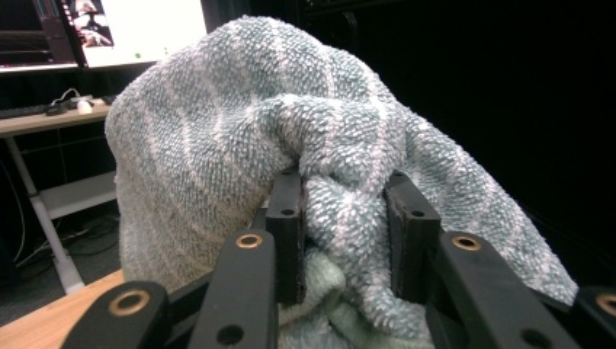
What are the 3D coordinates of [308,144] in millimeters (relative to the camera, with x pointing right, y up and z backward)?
(0, 9, -93)

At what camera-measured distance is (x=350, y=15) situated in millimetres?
1279

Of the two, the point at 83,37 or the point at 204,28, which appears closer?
the point at 83,37

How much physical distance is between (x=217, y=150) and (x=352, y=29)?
135.8 centimetres

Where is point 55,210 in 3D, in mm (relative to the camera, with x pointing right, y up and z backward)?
(-1188, -164, -1471)

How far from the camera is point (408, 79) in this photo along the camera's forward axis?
120.1 cm

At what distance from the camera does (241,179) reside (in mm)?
98

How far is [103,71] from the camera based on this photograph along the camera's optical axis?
5.053 ft

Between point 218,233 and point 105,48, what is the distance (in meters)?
1.702

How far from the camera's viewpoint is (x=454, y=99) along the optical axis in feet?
3.549

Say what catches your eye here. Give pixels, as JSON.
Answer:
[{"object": "towel", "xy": [218, 131]}]

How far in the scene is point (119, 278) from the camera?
1.409 ft

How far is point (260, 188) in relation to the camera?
0.099m

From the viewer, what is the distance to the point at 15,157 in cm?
130.6

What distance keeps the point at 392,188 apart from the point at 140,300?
2.61 inches

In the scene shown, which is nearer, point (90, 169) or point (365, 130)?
point (365, 130)

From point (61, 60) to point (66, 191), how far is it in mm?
596

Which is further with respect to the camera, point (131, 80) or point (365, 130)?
point (131, 80)
